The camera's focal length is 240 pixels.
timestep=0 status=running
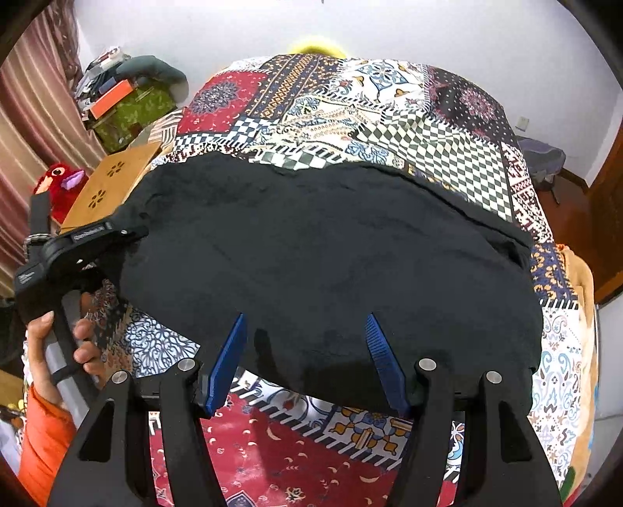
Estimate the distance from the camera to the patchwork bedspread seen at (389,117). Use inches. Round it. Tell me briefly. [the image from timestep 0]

Its depth is about 14 inches.

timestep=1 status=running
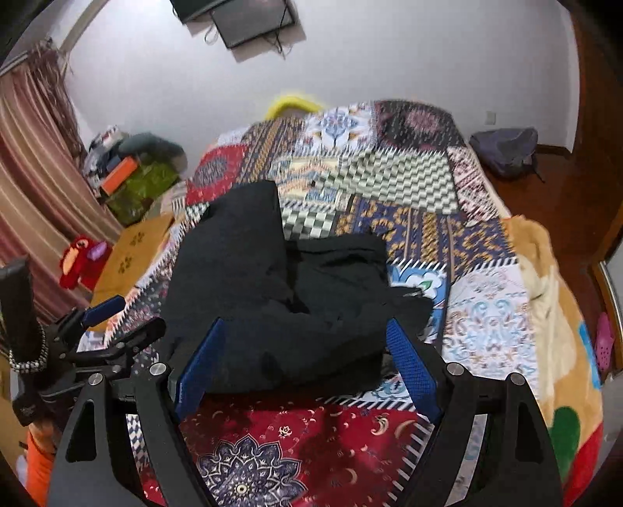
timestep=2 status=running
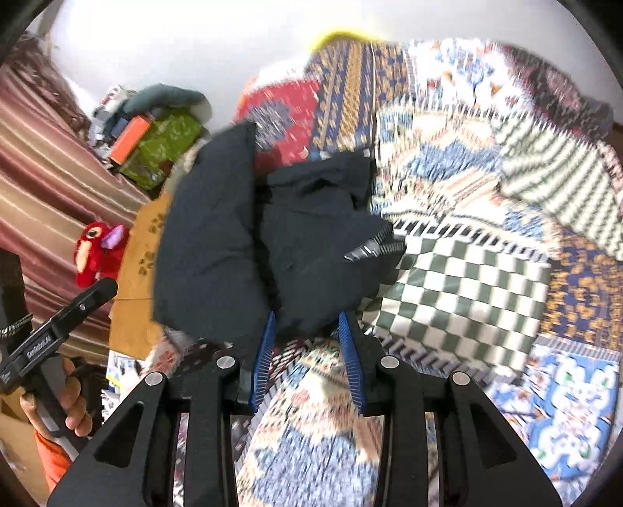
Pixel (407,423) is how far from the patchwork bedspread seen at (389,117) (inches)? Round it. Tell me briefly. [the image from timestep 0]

roughly 18 inches

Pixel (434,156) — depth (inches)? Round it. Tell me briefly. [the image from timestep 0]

Maybe 12 inches.

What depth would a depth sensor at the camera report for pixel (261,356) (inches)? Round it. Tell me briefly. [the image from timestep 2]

It's roughly 3 inches from the lens.

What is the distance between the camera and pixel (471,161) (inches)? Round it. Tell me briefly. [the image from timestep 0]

12 inches from the camera.

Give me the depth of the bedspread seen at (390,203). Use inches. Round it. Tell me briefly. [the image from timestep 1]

Somewhere near 15 inches.

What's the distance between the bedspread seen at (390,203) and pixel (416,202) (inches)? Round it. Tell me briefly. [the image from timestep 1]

Looks like 2 inches.

